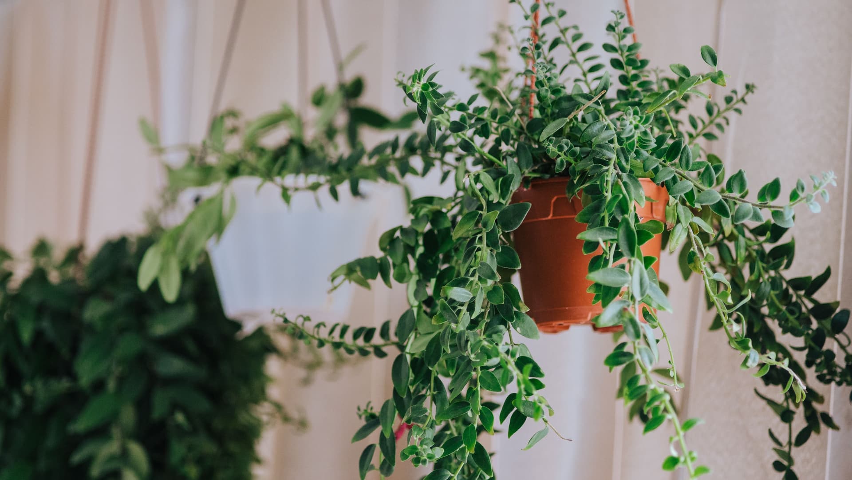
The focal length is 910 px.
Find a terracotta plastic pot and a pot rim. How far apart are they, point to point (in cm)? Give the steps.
Terracotta plastic pot: pixel (565, 253), depth: about 70.8 cm
Pot rim: pixel (568, 178), depth: about 71.1 cm
Gap across the image: about 5.9 cm
Depth gap = 71.1 - 70.8 = 0.3 cm
Total distance = sqrt(gap across the image^2 + depth gap^2) = sqrt(5.9^2 + 0.3^2) = 5.9 cm
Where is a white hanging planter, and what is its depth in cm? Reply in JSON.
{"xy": [295, 249], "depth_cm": 97.2}
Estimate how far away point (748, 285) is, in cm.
72.7
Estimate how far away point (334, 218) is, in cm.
96.1
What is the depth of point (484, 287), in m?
0.649
